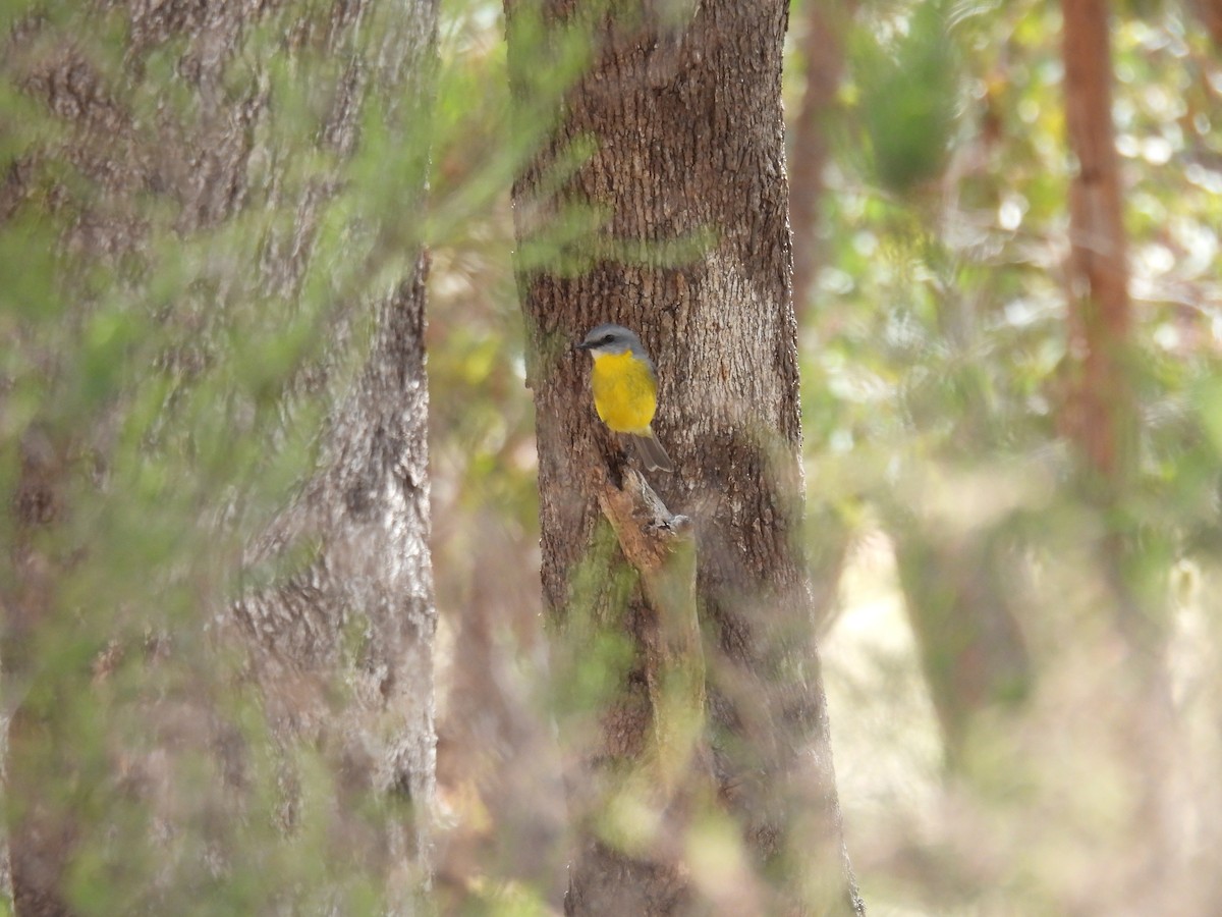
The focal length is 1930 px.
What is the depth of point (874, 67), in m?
0.712
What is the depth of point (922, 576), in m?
0.748
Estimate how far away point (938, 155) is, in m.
0.714
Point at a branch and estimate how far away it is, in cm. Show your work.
Position in the image: (671, 615)
Edge pixels: (634, 471), (680, 781)
Apparent size = sqrt((680 - 634)^2 + (781 - 471)^2) = 313 px
Physical size: about 21.0 cm
Distance = focal length * physical size / apparent size = 1930 * 21.0 / 313 = 129.5 cm
